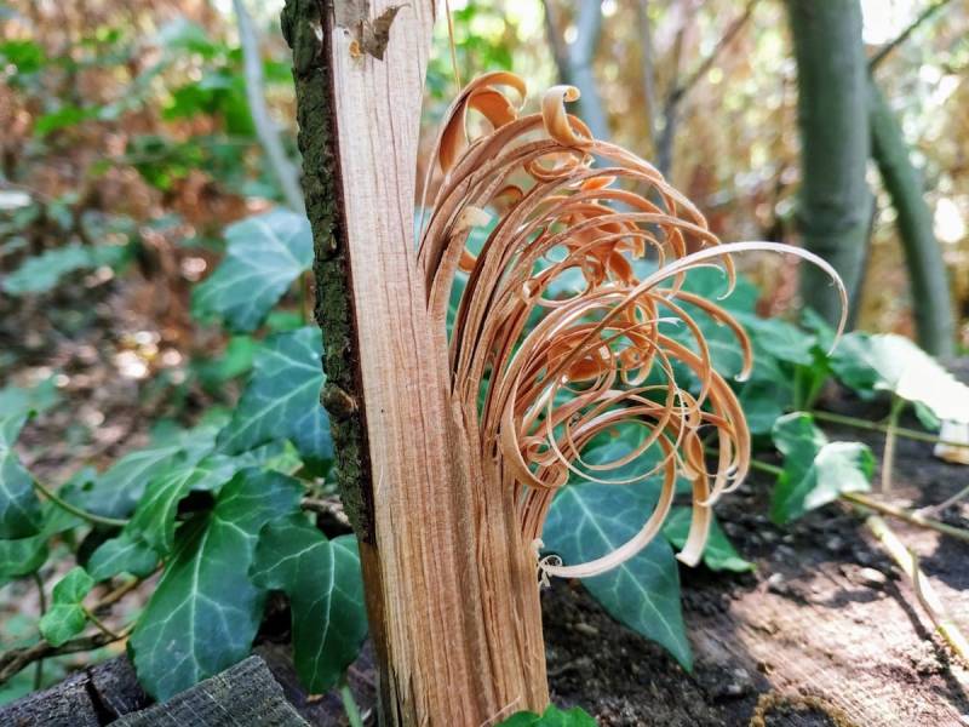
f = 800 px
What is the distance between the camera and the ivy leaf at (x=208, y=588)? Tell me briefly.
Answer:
Approximately 0.223 metres.
